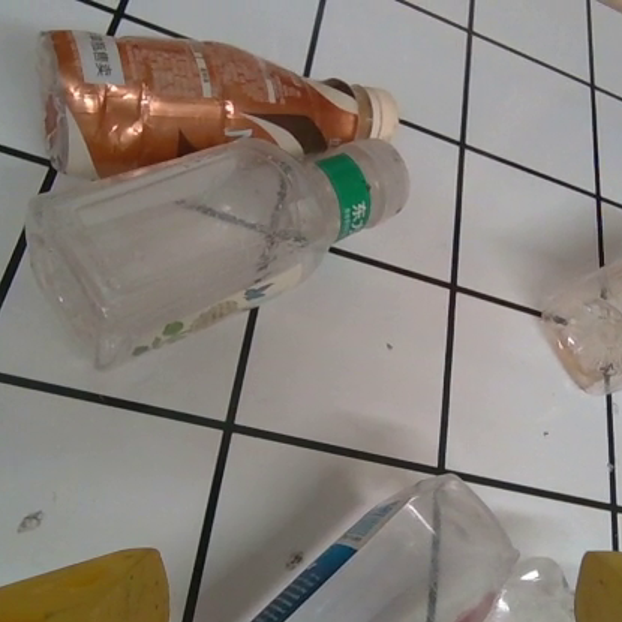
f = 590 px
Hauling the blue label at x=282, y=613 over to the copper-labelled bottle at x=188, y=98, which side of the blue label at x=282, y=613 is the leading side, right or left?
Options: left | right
left
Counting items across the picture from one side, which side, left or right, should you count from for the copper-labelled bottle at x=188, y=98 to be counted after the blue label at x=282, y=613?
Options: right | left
right
